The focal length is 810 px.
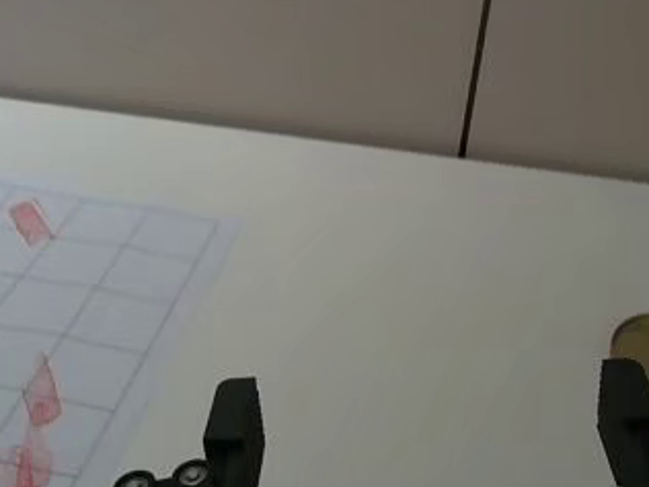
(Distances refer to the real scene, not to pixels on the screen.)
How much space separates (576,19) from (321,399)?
10.06 inches

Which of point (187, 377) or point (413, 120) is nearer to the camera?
point (187, 377)

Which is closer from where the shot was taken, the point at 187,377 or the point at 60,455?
the point at 60,455

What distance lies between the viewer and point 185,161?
1.593ft

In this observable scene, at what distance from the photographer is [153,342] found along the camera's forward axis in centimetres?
38.5

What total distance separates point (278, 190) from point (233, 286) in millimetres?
80

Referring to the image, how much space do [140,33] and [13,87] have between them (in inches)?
3.92

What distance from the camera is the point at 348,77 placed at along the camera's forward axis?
49.3 centimetres

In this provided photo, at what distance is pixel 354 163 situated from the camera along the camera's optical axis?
0.493 metres

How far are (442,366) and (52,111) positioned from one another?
29.5 cm

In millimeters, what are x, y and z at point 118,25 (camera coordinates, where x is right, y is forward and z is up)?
(-125, 496, 133)

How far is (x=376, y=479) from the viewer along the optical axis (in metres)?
0.338

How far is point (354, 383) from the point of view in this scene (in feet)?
1.227

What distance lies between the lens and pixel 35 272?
0.412 metres

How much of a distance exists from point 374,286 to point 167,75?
0.202 meters

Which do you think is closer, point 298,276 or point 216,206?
point 298,276

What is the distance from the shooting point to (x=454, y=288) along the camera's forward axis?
0.421 meters

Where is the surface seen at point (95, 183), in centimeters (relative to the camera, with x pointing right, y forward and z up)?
(-12.7, 46.4, 3.4)

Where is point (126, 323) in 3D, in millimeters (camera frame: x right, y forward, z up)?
(-92, 392, -37)

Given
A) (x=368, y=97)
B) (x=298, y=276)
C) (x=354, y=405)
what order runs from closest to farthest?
(x=354, y=405)
(x=298, y=276)
(x=368, y=97)

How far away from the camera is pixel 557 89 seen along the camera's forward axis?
18.65 inches

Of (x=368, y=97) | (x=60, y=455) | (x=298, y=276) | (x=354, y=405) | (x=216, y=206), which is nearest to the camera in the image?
(x=60, y=455)

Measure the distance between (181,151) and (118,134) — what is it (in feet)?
0.137
